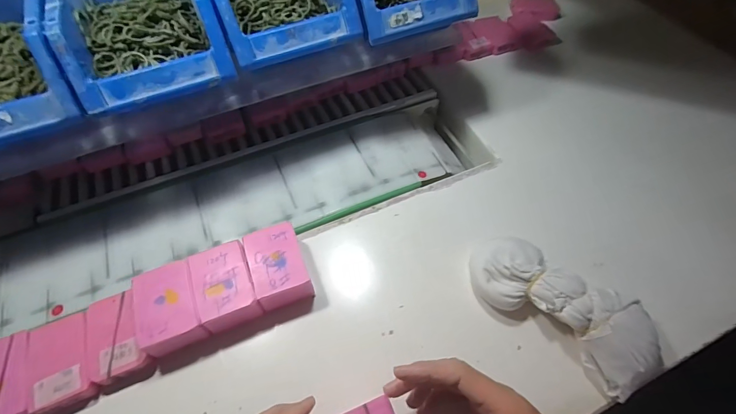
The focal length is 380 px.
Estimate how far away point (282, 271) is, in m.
0.342
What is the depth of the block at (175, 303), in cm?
33.7
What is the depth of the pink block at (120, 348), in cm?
32.4
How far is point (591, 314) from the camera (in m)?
0.312
